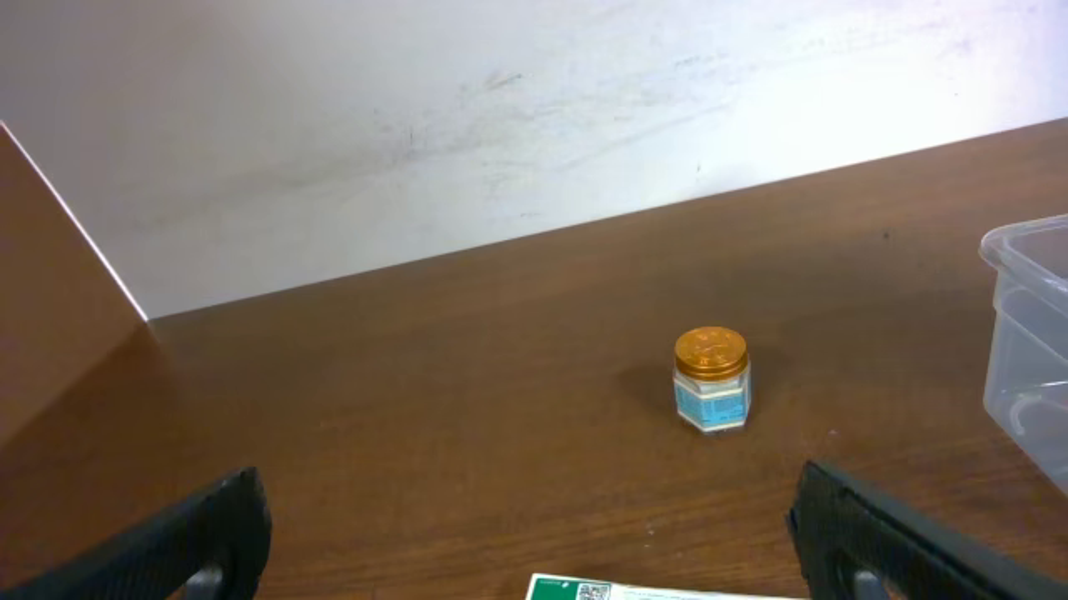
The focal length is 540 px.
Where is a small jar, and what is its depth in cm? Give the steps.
Position in the image: (713, 392)
Edges: (712, 327), (712, 432)
Apparent size = 432 − 327 = 105 px
Real size ≈ 6.1 cm
Distance = focal length × real size / apparent size = 540 × 6.1 / 105 = 31.4 cm
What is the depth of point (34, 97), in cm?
55.2
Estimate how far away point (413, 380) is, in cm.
43.7
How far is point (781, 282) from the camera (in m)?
0.437
